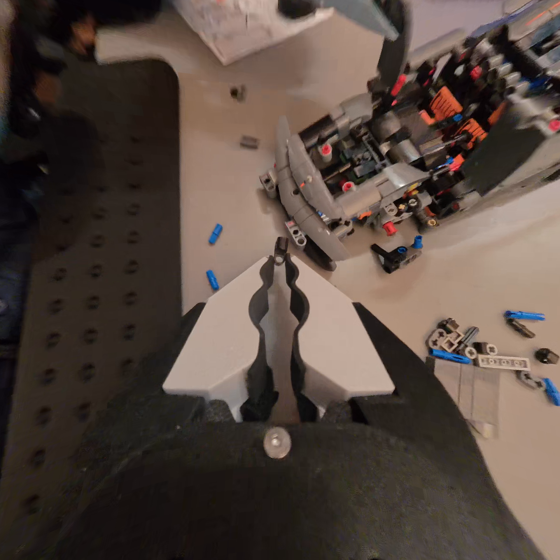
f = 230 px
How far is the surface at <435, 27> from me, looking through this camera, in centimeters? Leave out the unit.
24.0
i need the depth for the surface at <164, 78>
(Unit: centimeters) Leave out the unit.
20.5
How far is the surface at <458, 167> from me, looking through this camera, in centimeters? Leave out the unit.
15.8
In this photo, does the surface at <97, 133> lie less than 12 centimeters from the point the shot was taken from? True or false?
false
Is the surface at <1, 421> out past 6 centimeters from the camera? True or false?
true
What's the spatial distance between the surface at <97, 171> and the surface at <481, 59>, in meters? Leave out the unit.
0.281
